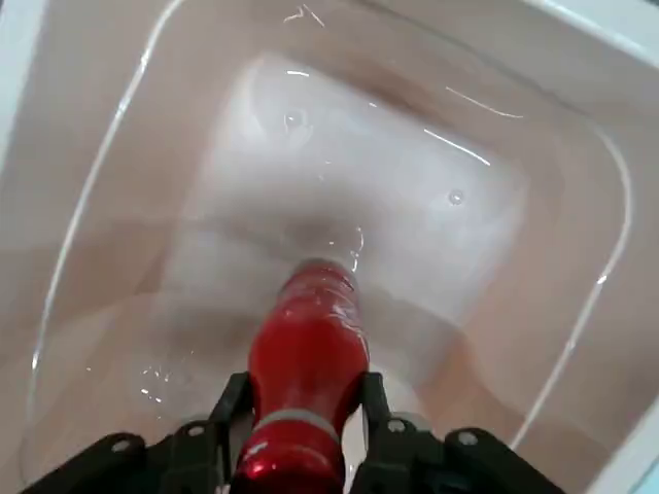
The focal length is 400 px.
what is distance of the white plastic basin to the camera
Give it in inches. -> 8.9 in
